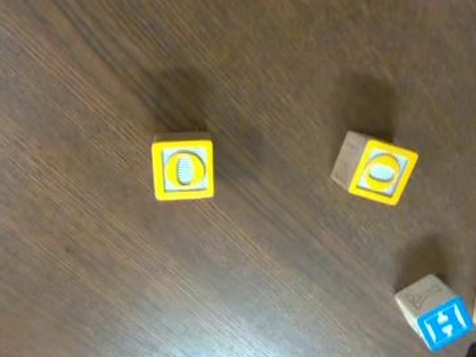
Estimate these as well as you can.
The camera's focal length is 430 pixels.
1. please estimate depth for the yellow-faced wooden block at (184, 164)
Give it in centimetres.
21.9
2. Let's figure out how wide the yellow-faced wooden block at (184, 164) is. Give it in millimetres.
30
